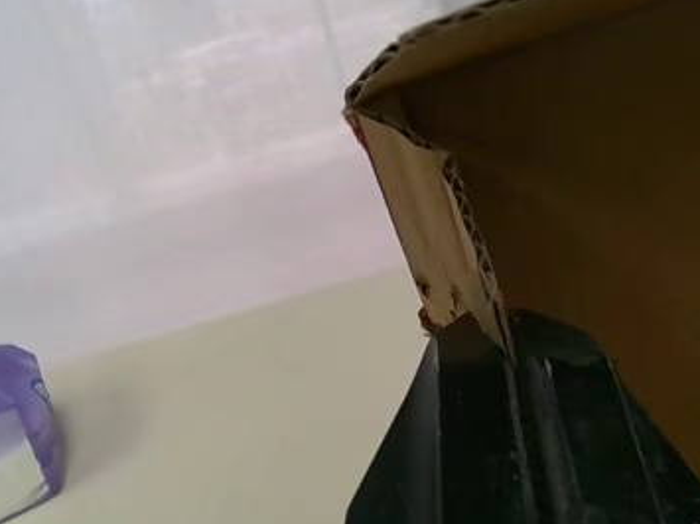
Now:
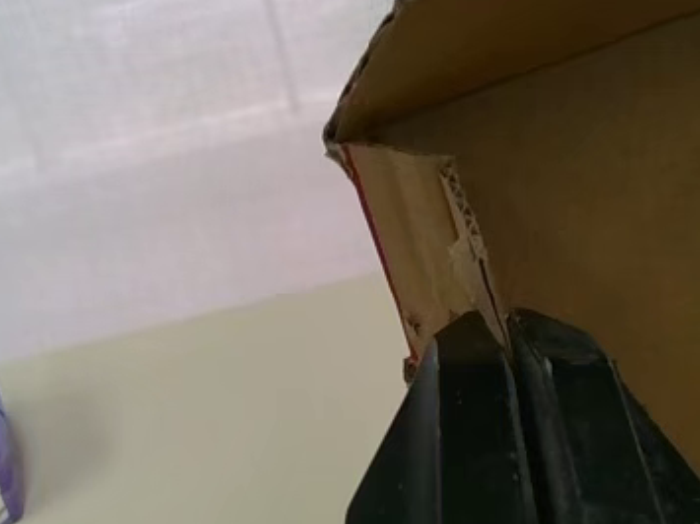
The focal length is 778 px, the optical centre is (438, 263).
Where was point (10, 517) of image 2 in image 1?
[51, 490]
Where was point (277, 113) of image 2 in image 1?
[337, 139]
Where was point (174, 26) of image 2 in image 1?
[238, 56]
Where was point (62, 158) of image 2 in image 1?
[137, 182]
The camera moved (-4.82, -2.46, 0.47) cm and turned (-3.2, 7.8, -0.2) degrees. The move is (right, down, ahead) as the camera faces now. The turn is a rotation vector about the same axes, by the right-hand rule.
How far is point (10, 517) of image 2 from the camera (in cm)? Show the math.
In image 1: (51, 490)
Lens distortion: too large to triangulate
Depth by eye ≈ 38.0 cm
